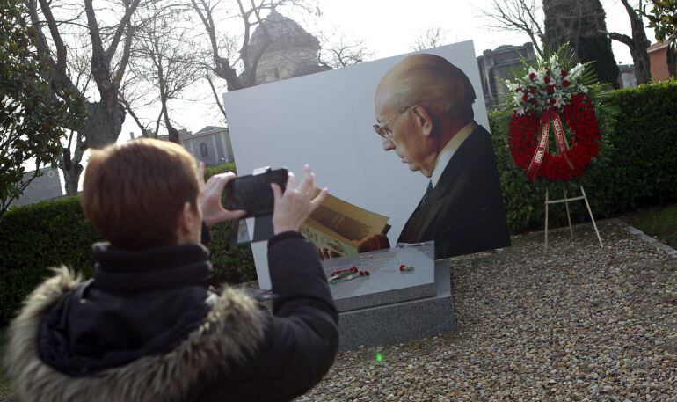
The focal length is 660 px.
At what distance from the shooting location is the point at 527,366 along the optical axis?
183 inches

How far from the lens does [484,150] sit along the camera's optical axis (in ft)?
28.0

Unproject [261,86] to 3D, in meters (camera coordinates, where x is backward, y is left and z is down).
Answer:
(-8.70, 1.02, -1.51)

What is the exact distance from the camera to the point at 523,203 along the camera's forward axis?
979 cm

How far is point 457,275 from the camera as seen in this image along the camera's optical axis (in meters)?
7.95

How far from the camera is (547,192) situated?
852 cm

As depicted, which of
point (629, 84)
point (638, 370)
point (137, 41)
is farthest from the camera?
point (629, 84)

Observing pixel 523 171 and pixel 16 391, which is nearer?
pixel 16 391

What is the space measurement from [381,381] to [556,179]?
15.1ft

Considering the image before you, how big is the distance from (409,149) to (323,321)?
23.8 ft

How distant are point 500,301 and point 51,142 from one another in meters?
5.42

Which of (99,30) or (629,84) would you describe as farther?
(629,84)

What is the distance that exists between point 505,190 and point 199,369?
8891 mm

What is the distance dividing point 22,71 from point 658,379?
6.95 m

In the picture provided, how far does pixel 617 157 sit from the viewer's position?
9.59 meters

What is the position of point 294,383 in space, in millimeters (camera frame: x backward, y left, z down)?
(-1471, 97, 407)

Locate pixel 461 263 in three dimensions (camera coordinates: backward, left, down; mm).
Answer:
(-8625, -1608, 819)

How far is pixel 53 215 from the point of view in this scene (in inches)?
380

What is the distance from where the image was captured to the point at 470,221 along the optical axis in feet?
28.3

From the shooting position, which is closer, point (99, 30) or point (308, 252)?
point (308, 252)

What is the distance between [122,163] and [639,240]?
7.81 metres

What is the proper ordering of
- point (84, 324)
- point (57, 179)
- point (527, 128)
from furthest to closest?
point (57, 179)
point (527, 128)
point (84, 324)

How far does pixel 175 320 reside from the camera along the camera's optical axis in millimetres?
1402
